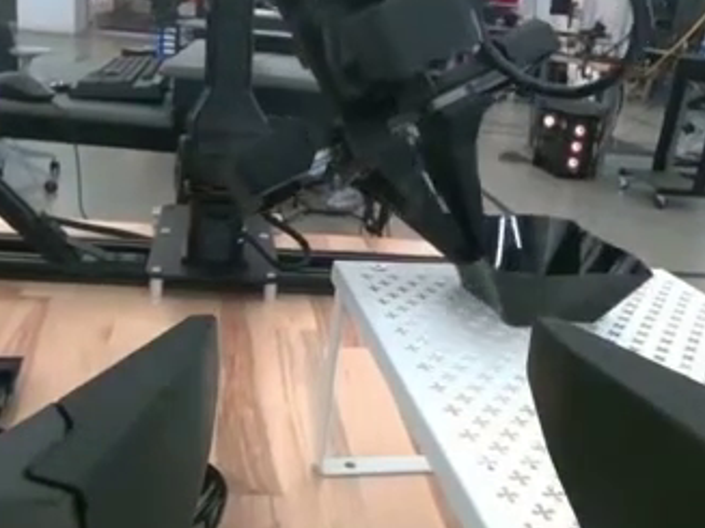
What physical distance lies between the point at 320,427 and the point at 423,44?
27.5cm

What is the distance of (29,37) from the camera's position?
12.942ft

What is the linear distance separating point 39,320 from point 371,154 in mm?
372

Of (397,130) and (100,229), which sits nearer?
(397,130)

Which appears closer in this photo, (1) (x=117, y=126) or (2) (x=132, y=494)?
(2) (x=132, y=494)

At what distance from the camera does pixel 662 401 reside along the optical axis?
0.079 meters

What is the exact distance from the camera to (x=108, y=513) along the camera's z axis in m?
0.064

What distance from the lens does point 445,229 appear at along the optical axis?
1.180ft

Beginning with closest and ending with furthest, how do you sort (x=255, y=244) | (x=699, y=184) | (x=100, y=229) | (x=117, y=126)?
(x=255, y=244), (x=100, y=229), (x=117, y=126), (x=699, y=184)

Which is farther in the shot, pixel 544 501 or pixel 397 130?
pixel 397 130

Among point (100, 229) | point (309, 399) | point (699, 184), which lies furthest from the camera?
point (699, 184)

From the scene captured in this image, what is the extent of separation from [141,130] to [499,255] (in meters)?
0.896

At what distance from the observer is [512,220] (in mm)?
407

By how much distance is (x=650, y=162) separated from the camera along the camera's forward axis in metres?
5.338

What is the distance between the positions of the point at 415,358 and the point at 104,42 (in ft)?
14.284

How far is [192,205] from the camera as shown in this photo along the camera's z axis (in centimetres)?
65.9

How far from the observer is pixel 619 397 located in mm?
84

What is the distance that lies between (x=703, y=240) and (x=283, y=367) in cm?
408.7

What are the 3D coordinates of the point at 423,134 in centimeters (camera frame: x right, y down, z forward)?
(3.6, -6.7, 36.2)

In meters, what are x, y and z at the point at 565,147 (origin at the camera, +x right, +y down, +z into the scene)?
(1.564, -0.863, 5.199)

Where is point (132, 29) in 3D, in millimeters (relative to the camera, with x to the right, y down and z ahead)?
(-1357, -1449, 4152)

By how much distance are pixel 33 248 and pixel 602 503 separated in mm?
652

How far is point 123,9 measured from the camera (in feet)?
13.459
